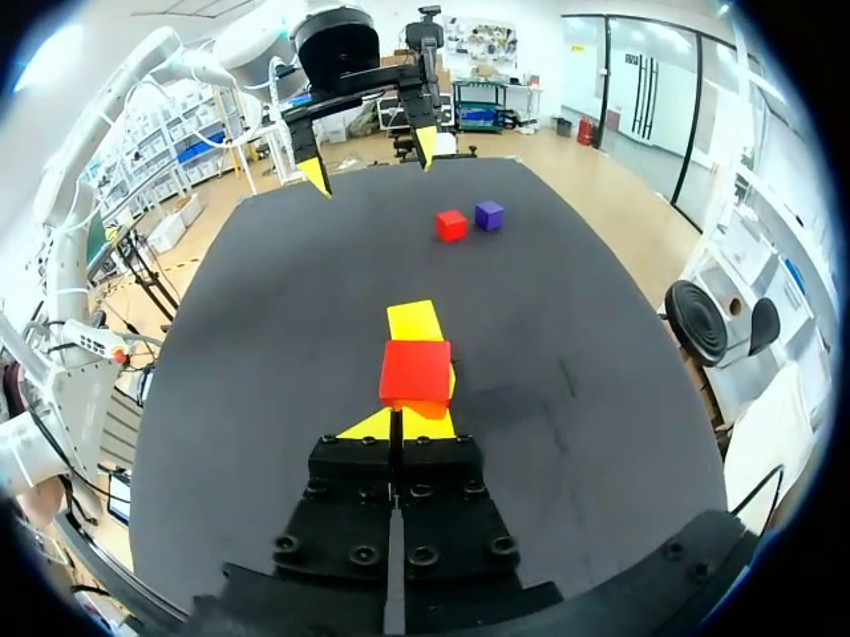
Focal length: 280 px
Measured in 3D, the distance from the small purple cube located at 488,211 to the red cube located at 417,365 is 30.8 cm.
The span of the red cube located at 417,365 from edge to edge is 3.0 cm.
For the small purple cube located at 488,211 versus the red cube located at 417,365, closer to the camera is the red cube.
